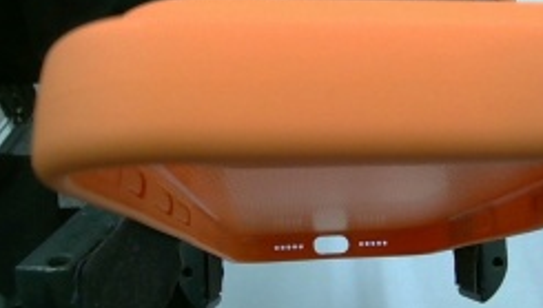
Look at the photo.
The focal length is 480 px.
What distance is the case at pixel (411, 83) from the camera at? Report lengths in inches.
Its depth is about 1.5 inches.
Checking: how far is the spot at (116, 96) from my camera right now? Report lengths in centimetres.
Close to 3.9 centimetres.
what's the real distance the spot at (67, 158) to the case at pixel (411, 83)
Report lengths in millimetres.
Close to 28 millimetres.
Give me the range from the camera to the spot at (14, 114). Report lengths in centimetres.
The camera is 140.4 centimetres from the spot at (14, 114).
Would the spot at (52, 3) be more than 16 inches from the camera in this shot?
no
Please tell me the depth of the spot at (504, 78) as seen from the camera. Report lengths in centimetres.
Estimated at 3.7 centimetres.
